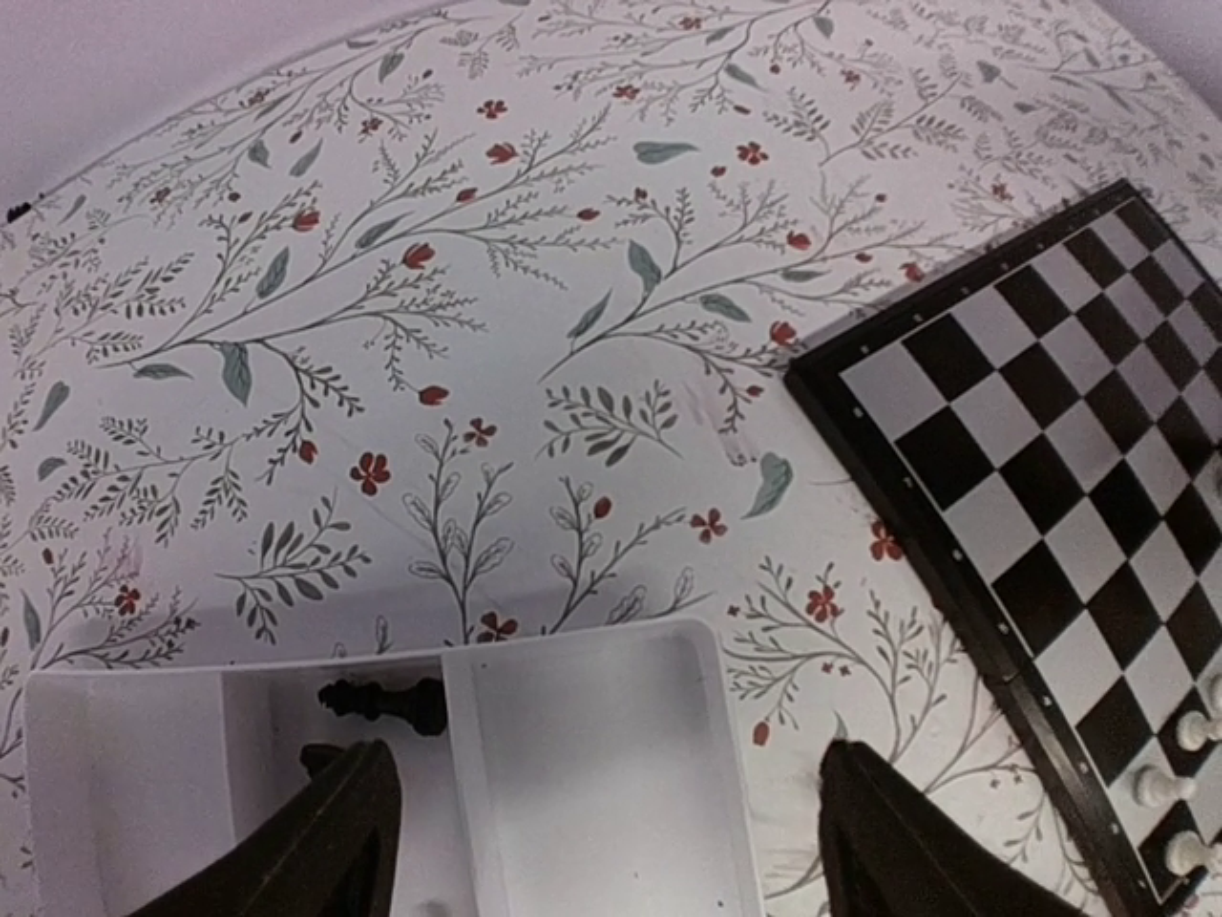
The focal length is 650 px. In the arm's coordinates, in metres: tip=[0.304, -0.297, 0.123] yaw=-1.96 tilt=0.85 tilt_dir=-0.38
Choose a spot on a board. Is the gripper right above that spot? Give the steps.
Board: pixel (1024, 415)
Where the gripper would land: (611, 746)
Error right in the image ≈ 0.165 m
Error up in the image ≈ 0.112 m
Image right, in the arm's axes = (cos(yaw), sin(yaw)) = (cos(-1.96), sin(-1.96)) = (-0.379, -0.925)
Image up, in the arm's axes = (-sin(yaw), cos(yaw)) = (0.925, -0.379)
Move = error right × image right + error up × image up = 0.165 × (-0.379, -0.925) + 0.112 × (0.925, -0.379) = (0.041, -0.195) m
New position = tip + move = (0.304, -0.297) + (0.041, -0.195) = (0.345, -0.492) m
Length of the move = √(0.041² + (-0.195)²) = 0.199 m
Lined up (within 0.02 m)? 0.199 ≥ 0.02, so no
